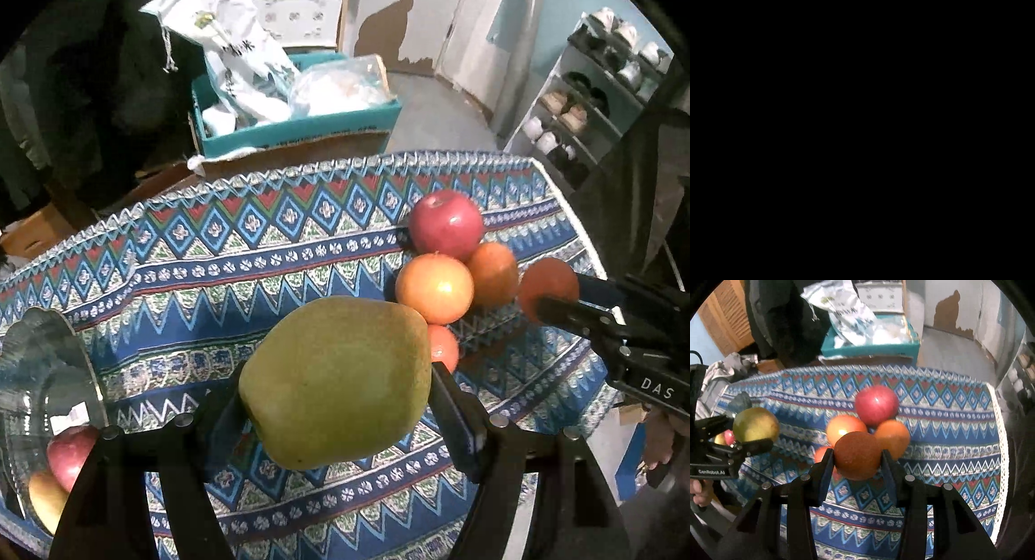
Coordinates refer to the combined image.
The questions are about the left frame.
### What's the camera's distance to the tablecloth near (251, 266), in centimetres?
23.1cm

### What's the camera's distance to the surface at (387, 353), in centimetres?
8.1cm

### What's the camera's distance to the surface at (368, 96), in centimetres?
41.7cm

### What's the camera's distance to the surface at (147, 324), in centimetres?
17.5cm

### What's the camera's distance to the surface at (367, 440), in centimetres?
7.4cm

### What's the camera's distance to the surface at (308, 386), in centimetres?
7.2cm

